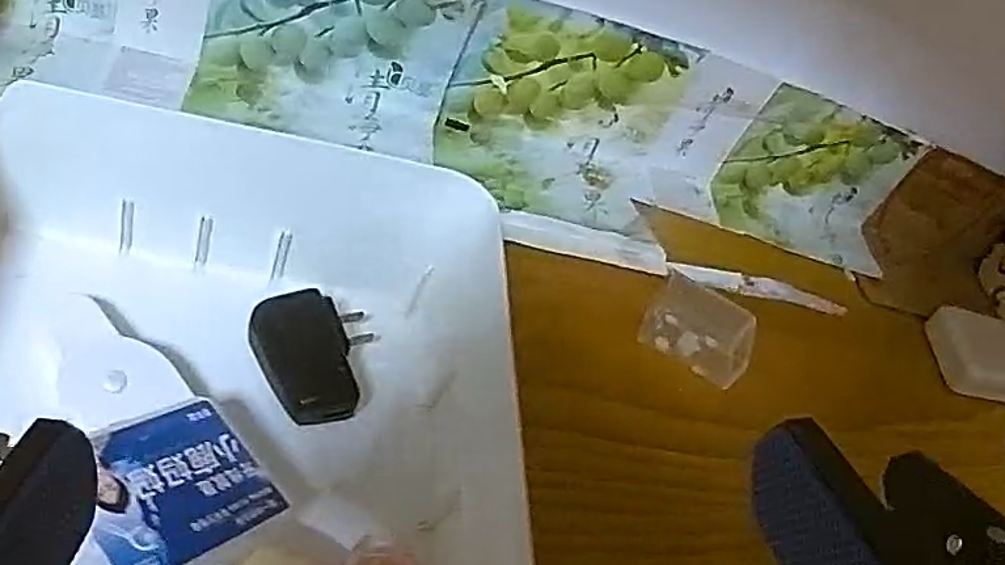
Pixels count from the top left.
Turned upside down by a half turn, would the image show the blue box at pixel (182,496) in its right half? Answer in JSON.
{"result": "yes"}
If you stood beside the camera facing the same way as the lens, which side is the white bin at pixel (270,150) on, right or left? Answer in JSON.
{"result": "left"}
